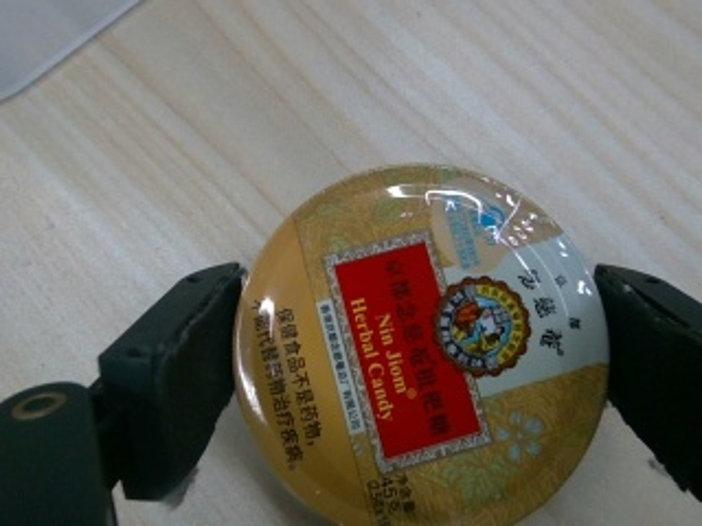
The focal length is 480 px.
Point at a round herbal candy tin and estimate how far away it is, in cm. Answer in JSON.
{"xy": [422, 332], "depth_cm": 7.9}
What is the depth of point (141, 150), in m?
0.117
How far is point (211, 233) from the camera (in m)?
0.114
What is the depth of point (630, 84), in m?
0.122
